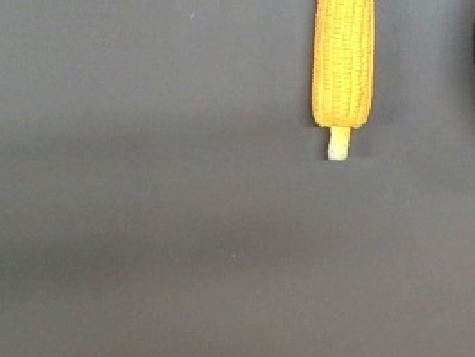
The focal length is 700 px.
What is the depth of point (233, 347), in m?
0.65
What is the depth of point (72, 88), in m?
0.61
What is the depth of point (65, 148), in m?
0.62
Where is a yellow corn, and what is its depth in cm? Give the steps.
Pixel: (345, 20)
Endpoints: (316, 30), (374, 33)
Size in pixels = √((374 − 316)² + (33 − 30)²) = 58 px
Physical size ≈ 4.6 cm
Distance = focal length × physical size ÷ size in pixels = 700 × 4.6 ÷ 58 = 55.5 cm
